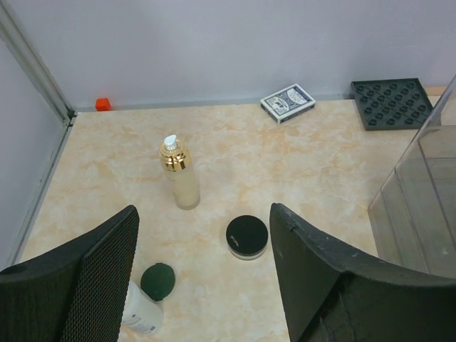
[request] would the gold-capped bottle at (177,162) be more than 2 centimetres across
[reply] Yes
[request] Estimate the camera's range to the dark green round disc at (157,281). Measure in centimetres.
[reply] 44.8 centimetres
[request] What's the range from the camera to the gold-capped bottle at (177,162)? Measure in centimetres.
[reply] 42.1 centimetres
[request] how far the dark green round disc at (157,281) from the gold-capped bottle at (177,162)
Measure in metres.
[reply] 0.178 metres
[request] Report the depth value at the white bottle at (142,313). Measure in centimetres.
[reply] 34.7 centimetres
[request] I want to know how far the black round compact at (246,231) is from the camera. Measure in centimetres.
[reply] 45.7 centimetres
